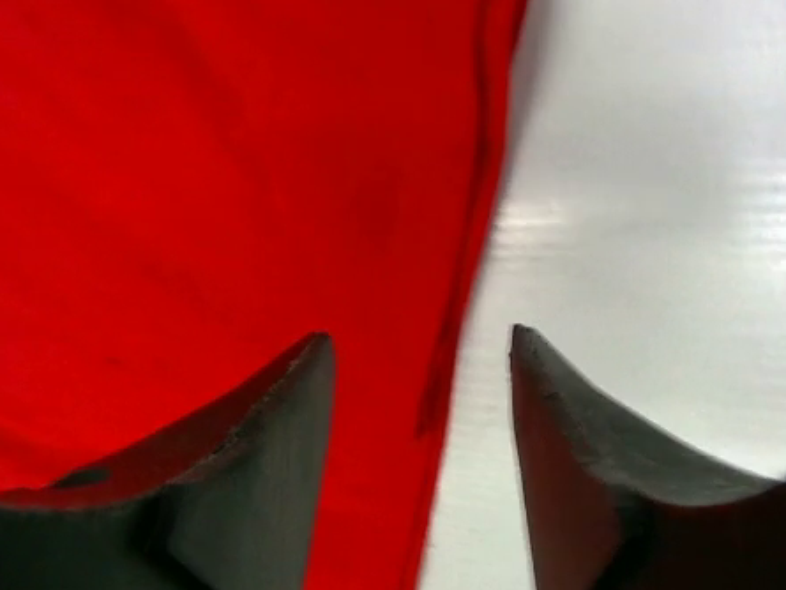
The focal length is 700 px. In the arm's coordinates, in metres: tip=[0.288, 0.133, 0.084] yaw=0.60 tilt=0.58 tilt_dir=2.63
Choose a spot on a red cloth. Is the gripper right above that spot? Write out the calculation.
Red cloth: pixel (191, 101)
Going straight down, the gripper lands at: (487, 249)
Gap right in the image ≈ -0.089 m
Gap up in the image ≈ 0.042 m
Image right, in the arm's axes = (cos(yaw), sin(yaw)) = (cos(0.60), sin(0.60)) = (0.825, 0.565)
Image up, in the arm's axes = (-sin(yaw), cos(yaw)) = (-0.565, 0.825)
Move = gap right × image right + gap up × image up = -0.089 × (0.825, 0.565) + 0.042 × (-0.565, 0.825) = (-0.097, -0.016) m
Goal = tip + move = (0.288, 0.133) + (-0.097, -0.016) = (0.191, 0.117) m
Distance to move = √((-0.097)² + (-0.016)²) = 0.098 m
Lined up (within 0.02 m)? 0.098 ≥ 0.02, so no
